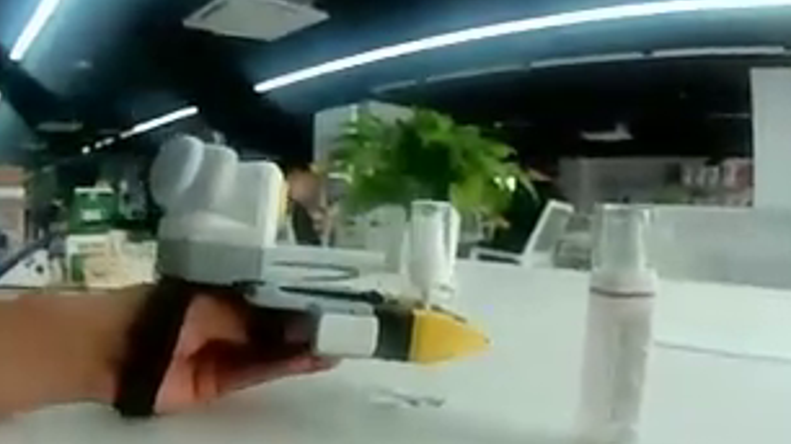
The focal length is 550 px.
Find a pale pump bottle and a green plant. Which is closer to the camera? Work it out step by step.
Pale pump bottle: at (624, 280), depth ≈ 24.4 cm
Green plant: at (409, 158), depth ≈ 95.1 cm
Depths: 24.4 < 95.1
Closer: pale pump bottle
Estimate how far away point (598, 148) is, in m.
5.484
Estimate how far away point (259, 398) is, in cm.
33.0
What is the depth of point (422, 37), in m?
4.488
